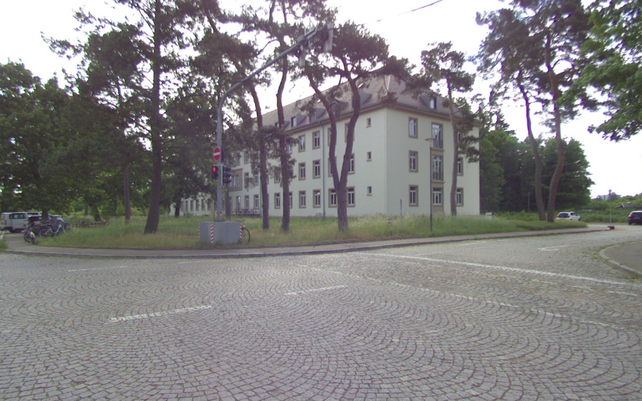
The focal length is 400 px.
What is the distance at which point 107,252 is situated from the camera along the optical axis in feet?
53.2

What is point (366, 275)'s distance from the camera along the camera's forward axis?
32.7 feet

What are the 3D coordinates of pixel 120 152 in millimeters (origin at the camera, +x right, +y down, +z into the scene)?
(-9366, -2185, 18304)

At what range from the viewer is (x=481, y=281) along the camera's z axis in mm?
9399

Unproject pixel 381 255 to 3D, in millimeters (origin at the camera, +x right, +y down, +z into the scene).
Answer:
(2321, 2072, 15578)

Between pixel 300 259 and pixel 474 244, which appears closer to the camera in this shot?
pixel 300 259

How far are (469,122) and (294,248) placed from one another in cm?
2030

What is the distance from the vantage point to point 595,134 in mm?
16571

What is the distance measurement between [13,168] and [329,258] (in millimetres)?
26192

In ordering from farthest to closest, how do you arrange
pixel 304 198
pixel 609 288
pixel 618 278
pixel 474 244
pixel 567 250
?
pixel 304 198, pixel 474 244, pixel 567 250, pixel 618 278, pixel 609 288

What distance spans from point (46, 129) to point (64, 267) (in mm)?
20509

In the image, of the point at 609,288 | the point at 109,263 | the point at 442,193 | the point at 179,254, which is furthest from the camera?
the point at 442,193

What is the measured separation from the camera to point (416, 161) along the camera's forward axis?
142ft

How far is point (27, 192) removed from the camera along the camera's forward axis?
28252mm

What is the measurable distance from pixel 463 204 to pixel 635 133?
3373 cm

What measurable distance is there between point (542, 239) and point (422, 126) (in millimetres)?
22627

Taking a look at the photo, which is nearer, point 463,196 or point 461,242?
point 461,242

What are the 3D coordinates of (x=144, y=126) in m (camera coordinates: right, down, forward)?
(-9.56, -3.88, 21.26)

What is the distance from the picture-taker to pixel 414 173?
43.0 metres

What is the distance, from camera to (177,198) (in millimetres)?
60895

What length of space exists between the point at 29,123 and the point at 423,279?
98.2ft

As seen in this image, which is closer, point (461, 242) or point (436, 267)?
point (436, 267)

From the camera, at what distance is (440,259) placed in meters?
13.6
